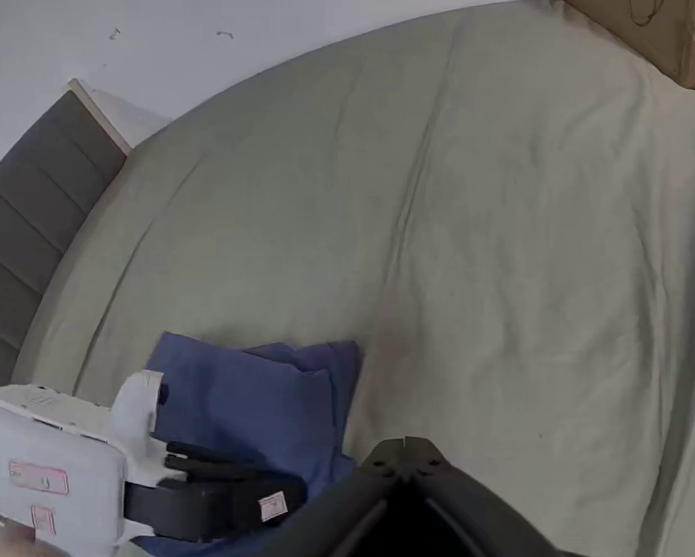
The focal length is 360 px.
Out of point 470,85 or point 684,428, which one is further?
point 470,85

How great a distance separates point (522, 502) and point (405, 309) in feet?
0.564

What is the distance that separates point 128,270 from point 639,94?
831mm

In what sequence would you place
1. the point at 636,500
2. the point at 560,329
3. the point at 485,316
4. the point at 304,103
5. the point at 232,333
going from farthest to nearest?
the point at 304,103, the point at 232,333, the point at 485,316, the point at 560,329, the point at 636,500

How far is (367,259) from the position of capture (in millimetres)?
337

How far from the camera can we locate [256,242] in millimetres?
426

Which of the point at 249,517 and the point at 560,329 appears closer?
the point at 249,517

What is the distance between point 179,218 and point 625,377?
2.070 feet

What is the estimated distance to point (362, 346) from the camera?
0.930ft

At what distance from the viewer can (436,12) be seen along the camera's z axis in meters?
0.783

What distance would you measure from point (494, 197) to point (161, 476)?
0.348 m

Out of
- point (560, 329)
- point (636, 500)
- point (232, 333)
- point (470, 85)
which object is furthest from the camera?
point (470, 85)

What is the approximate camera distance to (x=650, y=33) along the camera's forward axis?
1.127 feet

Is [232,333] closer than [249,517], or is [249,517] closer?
[249,517]

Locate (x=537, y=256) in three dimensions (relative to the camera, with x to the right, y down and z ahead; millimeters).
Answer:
(155, -20, 264)

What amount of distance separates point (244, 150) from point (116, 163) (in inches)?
34.48

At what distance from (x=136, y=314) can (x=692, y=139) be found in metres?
0.757

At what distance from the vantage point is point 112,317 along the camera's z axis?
489mm

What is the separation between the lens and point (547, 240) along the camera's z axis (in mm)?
267

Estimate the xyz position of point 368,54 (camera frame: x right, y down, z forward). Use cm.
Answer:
(3.0, -50.1, 69.8)

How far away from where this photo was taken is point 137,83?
100.2cm

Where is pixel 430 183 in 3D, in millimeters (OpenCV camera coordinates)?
(86, -103, 364)

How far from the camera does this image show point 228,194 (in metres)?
0.535
